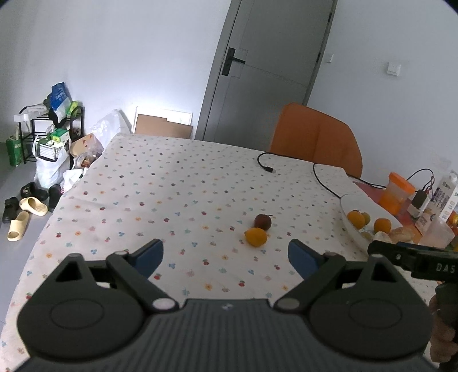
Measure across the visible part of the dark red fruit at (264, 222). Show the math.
Real size ≈ 2.6 cm
Edge pixels: (254, 219), (271, 224)
Apparent size = √((271 - 254)² + (224 - 219)²) = 18 px
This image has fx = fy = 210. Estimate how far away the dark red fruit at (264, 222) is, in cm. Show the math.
Distance = focal length · real size / apparent size = 210 · 2.6 / 18 = 30.3 cm
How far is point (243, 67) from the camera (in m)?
1.477
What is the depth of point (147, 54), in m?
1.298
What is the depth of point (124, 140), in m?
0.440
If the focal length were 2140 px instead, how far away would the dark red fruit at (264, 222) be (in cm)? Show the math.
Distance = focal length · real size / apparent size = 2140 · 2.6 / 18 = 309.1 cm
